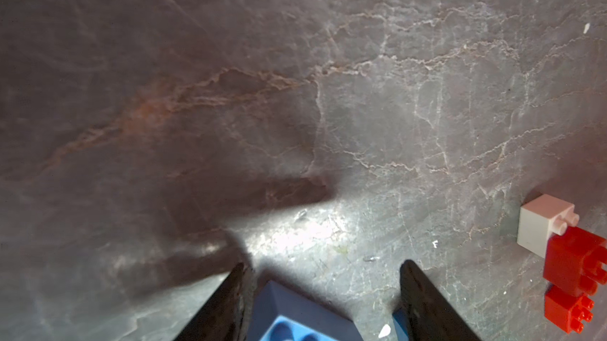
Prompt: What is the lateral distance, with direction, from the gripper tips to the long blue brick at column 301, row 325?
Response: That's 1.0 cm left.

Prompt: How far above or below the gripper's pointing line does the long blue brick at column 301, row 325 sit in the in-hand camera?
Response: Nudge it 2.2 cm down.

